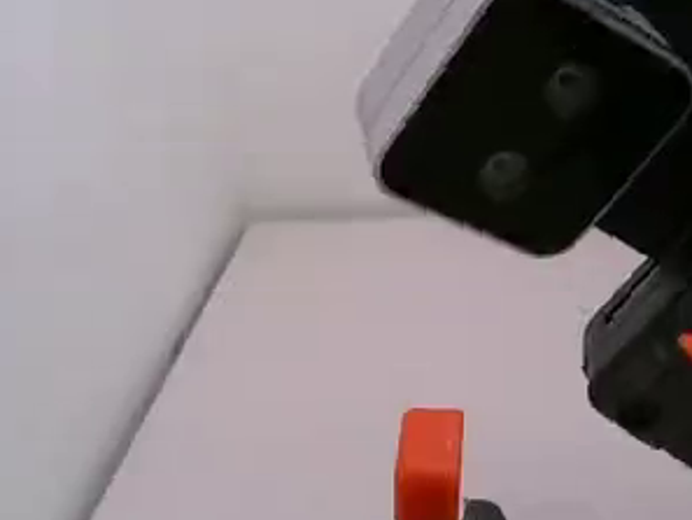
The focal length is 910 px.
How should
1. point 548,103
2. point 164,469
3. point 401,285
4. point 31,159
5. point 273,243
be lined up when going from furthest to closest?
point 273,243, point 401,285, point 164,469, point 31,159, point 548,103

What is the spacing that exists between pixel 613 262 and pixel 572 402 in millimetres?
226

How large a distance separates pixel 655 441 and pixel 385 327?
673mm

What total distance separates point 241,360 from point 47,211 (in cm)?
23.8

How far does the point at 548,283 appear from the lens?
865 mm

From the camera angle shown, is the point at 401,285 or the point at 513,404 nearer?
the point at 513,404

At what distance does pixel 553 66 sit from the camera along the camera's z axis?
0.13m

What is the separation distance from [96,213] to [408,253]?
1.145ft

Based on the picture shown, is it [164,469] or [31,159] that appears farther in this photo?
[164,469]

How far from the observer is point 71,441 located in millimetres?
681

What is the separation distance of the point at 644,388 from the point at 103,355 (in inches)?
24.60

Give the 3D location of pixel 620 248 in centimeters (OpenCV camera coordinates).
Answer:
(28.0, -1.2, 90.2)

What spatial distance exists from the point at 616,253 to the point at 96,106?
1.668ft

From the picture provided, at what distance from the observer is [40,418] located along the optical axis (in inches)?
25.37

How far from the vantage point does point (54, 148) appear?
67.1 centimetres

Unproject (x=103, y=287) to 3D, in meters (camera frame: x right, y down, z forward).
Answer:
(-0.188, 0.021, 0.739)

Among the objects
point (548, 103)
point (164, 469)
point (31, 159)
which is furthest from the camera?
point (164, 469)

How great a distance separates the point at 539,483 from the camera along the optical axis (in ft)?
2.06

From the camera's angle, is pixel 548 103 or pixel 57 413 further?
pixel 57 413

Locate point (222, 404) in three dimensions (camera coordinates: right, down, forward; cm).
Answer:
(-10.0, 11.9, 77.3)

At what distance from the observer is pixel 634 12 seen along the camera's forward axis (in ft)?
0.48

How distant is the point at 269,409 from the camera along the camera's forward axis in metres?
0.76

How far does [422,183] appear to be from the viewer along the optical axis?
142mm
